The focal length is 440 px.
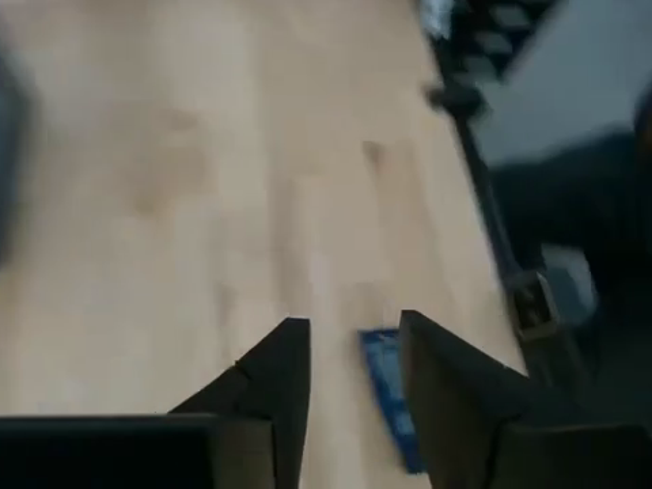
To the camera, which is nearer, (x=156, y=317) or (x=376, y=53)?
(x=156, y=317)

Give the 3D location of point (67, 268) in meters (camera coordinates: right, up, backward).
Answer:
(-0.199, -0.018, -0.329)

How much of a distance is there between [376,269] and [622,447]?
1.073 ft

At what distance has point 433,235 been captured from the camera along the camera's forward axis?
1.270ft

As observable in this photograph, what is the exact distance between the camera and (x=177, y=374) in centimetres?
31.2

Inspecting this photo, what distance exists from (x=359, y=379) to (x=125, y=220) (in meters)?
0.224

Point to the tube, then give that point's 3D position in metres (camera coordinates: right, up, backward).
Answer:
(387, 394), at (0.043, -0.106, -0.311)

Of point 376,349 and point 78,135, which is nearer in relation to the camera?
point 376,349

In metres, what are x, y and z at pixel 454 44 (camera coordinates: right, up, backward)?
(0.140, 0.219, -0.485)

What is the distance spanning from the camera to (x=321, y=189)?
1.273 feet

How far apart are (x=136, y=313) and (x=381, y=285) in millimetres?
191

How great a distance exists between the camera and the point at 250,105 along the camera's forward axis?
0.412 metres

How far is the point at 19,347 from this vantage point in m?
0.302

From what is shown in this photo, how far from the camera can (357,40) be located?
46.4cm

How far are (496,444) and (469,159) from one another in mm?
395

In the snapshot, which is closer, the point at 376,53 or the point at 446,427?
the point at 446,427

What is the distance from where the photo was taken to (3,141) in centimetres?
34.7

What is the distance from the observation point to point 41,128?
0.369 meters
